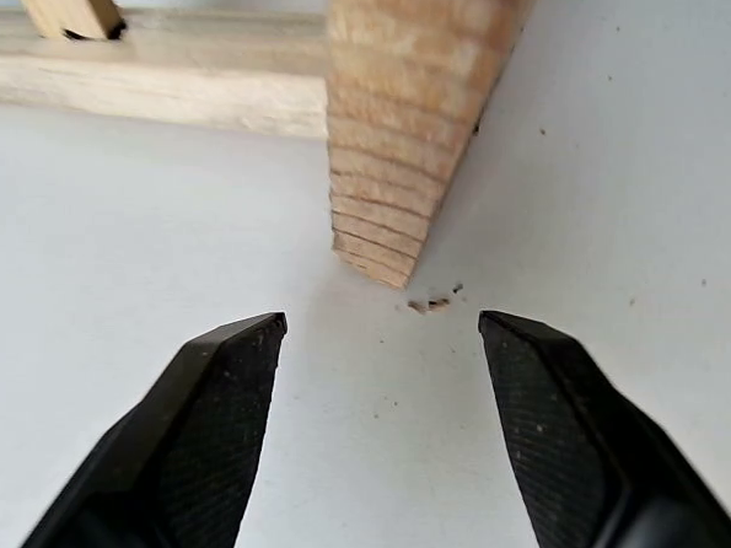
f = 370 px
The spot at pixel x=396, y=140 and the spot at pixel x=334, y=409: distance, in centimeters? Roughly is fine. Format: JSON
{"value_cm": 7}
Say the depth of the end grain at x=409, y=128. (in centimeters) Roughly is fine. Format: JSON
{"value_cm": 7}
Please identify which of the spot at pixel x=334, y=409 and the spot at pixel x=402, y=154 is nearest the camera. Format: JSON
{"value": "spot at pixel x=402, y=154"}
